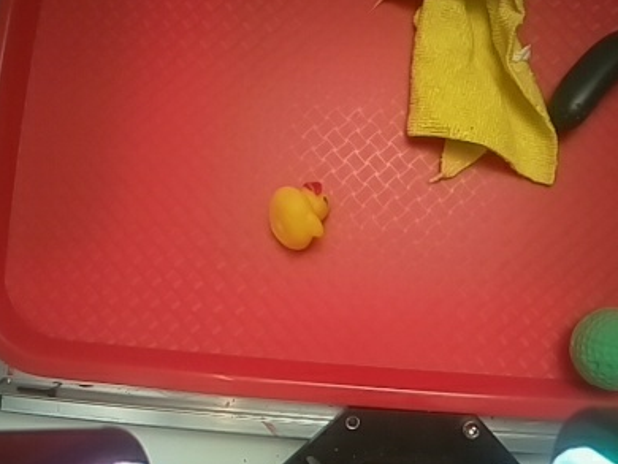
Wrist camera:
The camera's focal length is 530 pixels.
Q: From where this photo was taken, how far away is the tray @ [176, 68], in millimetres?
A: About 303 millimetres.
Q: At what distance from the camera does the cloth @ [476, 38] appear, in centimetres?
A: About 28.1 centimetres.
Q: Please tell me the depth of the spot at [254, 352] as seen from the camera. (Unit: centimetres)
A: Estimated at 27.9 centimetres.
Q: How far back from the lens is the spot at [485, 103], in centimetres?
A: Roughly 27.3 centimetres from the viewpoint.
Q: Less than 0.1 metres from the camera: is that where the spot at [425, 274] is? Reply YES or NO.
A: NO
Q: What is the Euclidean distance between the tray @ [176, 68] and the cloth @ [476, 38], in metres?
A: approx 0.167 metres
